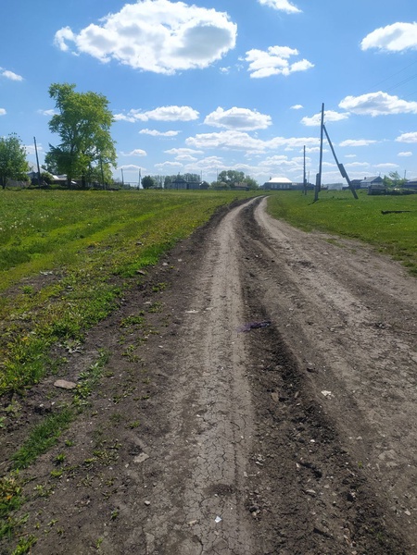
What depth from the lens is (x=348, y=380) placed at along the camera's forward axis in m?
4.79

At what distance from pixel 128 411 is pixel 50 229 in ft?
44.9

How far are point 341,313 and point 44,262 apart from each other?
7.83 meters

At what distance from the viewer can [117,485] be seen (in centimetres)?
323

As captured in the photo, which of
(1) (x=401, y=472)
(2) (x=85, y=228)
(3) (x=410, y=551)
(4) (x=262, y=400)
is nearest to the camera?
(3) (x=410, y=551)

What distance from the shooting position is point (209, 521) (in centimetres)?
288

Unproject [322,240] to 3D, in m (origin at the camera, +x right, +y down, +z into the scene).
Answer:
(4.54, -1.45, 15.68)

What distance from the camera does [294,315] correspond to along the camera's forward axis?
7.05m

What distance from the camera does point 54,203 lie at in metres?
27.4

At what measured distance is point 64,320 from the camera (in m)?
6.52

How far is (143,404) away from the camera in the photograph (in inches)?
171

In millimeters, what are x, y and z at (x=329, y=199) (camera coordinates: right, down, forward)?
(15712, -10174, 51406)

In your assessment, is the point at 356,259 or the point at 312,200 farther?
the point at 312,200

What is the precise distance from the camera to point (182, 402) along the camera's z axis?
4.39 m

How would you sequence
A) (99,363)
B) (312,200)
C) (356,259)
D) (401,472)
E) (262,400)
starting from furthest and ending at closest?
1. (312,200)
2. (356,259)
3. (99,363)
4. (262,400)
5. (401,472)

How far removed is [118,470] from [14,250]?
32.6 feet

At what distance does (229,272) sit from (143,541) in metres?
7.77

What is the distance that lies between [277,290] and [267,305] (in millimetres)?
1059

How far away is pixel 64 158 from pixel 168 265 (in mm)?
67842

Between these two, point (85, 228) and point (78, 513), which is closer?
point (78, 513)

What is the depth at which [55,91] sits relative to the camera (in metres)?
72.4

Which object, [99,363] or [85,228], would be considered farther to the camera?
[85,228]

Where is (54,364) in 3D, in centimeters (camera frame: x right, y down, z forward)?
(-203, 115, 520)
